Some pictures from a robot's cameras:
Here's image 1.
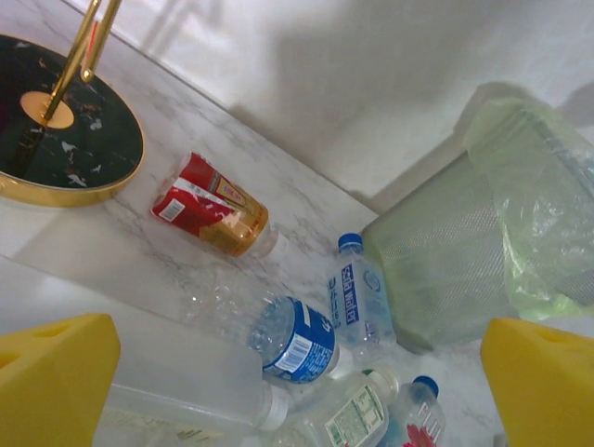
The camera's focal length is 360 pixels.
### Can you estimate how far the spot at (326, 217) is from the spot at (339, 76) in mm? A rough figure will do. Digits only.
198

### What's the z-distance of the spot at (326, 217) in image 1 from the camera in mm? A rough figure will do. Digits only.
548

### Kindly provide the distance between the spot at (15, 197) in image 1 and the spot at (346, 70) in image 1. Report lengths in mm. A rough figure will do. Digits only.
400

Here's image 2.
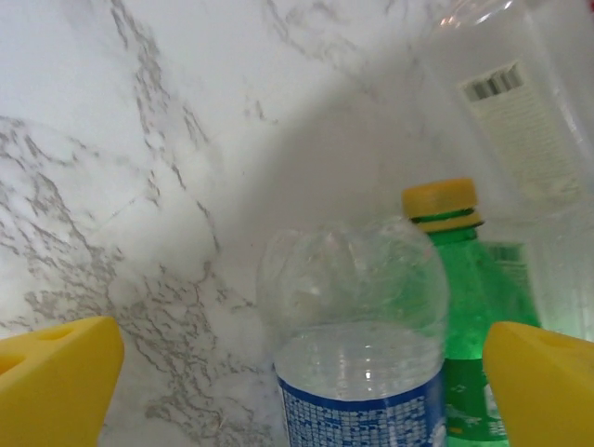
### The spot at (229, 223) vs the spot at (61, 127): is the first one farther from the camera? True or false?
true

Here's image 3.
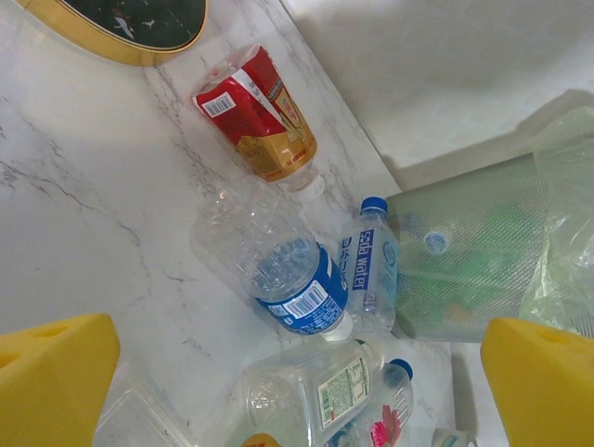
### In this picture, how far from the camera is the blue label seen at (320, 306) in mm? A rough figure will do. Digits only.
261

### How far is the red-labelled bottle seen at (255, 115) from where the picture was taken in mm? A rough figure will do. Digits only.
260

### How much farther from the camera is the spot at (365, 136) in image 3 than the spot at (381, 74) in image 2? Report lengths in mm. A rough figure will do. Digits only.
392

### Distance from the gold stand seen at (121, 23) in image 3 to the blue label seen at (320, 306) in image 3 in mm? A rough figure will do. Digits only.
220

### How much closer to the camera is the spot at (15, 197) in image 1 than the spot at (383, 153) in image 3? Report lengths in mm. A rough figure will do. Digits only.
375

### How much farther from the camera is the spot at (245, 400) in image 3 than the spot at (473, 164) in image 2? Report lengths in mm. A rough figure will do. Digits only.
41

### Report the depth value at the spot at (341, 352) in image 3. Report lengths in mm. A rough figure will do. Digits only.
279

